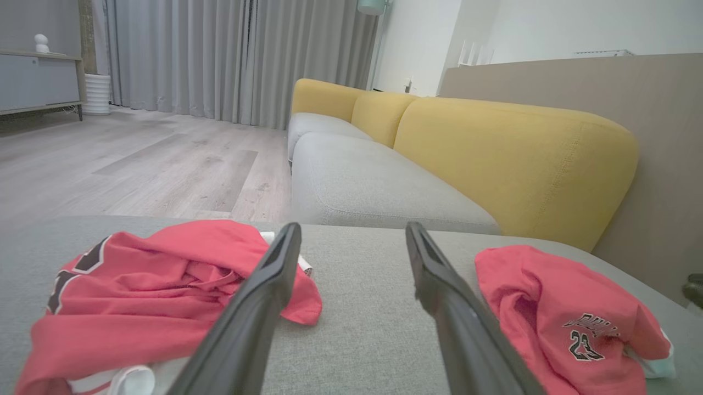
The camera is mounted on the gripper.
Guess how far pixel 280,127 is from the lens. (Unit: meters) roughly 3.539 m
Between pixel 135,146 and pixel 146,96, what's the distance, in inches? roughly 69.5 in
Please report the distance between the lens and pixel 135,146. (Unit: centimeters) roughly 181.5 cm
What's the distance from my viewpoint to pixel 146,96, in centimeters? roughly 305.4 cm
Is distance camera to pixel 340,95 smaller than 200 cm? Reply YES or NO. NO
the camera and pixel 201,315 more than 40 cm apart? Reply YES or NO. NO
